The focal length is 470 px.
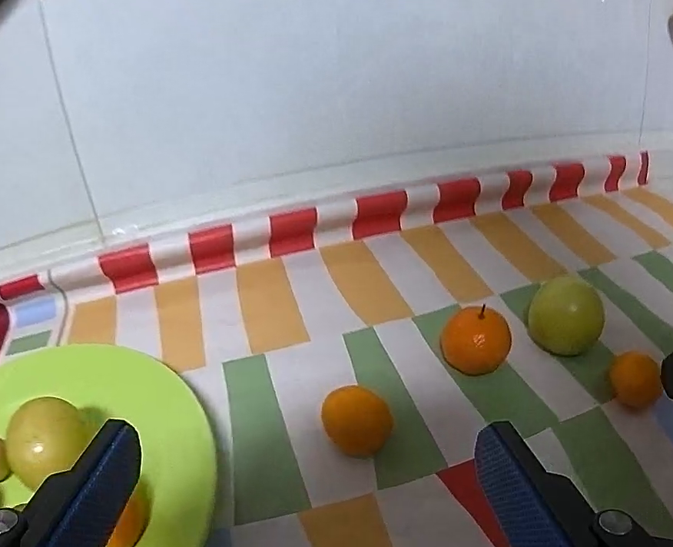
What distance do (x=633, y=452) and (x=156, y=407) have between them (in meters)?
0.262

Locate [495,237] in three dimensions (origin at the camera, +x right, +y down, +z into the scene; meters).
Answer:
(0.137, -0.032, 0.392)

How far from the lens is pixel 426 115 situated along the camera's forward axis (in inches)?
15.18

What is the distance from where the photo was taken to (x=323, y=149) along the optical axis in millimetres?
376

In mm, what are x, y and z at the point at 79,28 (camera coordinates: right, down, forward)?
(-177, -177, 265)

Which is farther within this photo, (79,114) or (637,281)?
(637,281)

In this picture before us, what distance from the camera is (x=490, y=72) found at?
1.247 feet

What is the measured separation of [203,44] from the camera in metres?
0.303

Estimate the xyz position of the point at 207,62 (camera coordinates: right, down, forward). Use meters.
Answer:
(-0.091, -0.155, 0.311)

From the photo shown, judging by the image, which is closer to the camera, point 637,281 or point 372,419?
point 372,419

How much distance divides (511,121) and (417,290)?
20.5cm

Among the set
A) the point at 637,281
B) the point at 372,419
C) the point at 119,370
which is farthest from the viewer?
the point at 637,281

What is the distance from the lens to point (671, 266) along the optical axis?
340 mm

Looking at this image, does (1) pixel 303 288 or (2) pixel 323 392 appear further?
(1) pixel 303 288

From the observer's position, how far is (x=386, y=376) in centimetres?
26.9

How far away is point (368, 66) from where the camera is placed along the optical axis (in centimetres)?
34.9

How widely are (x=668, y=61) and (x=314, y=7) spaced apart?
0.441 m

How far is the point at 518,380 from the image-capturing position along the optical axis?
0.257 m

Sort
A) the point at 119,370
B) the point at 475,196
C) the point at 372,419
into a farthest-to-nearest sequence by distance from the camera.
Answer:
the point at 475,196 > the point at 119,370 > the point at 372,419

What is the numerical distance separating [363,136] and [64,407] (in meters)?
0.298

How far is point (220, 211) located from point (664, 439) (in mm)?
356

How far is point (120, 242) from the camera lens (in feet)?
1.139

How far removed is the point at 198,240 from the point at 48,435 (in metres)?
0.198
